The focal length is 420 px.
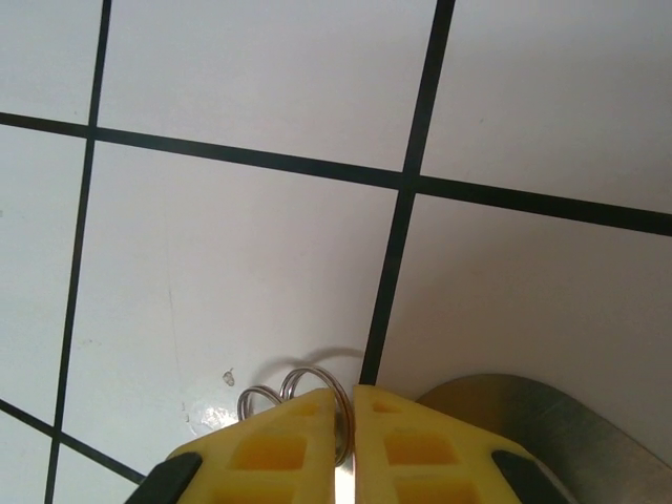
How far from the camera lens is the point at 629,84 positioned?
0.249 feet

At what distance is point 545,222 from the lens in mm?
82

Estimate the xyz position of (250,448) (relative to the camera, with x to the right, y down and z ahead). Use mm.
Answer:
(-15, 33, 71)

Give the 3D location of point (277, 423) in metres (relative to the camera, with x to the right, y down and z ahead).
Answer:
(-0.010, 0.030, 0.073)

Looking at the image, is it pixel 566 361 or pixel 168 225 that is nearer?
pixel 566 361

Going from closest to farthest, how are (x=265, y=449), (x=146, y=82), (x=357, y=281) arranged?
1. (x=265, y=449)
2. (x=357, y=281)
3. (x=146, y=82)

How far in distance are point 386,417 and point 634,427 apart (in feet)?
0.157

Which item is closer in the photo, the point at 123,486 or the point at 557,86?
the point at 557,86

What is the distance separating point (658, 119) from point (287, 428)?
0.087 metres

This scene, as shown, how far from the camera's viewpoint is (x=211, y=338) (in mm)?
113

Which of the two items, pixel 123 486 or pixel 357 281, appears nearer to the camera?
pixel 357 281

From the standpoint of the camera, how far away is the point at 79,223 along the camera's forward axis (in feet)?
0.426

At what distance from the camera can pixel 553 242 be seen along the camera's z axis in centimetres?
8.2

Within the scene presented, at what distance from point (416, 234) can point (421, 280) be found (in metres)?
0.010

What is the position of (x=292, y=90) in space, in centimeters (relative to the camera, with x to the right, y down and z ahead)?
(-1.1, -4.0, 10.1)

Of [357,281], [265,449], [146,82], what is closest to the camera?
[265,449]

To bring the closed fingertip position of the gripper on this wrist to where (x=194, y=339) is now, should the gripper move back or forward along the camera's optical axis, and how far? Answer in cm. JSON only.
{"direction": "forward", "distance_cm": 2.2}

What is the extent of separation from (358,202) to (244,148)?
34 mm

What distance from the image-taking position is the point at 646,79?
0.246 ft

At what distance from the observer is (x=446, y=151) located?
0.088 metres

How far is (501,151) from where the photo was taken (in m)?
0.084

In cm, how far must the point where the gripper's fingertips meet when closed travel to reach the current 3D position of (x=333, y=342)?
1.5

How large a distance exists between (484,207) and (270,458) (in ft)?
0.210

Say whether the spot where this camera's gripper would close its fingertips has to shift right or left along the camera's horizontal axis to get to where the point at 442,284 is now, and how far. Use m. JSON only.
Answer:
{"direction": "right", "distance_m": 0.021}

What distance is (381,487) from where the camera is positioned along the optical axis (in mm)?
55

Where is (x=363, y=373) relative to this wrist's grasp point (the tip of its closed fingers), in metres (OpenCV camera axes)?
(0.005, -0.007, 0.004)

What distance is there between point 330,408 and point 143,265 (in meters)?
0.074
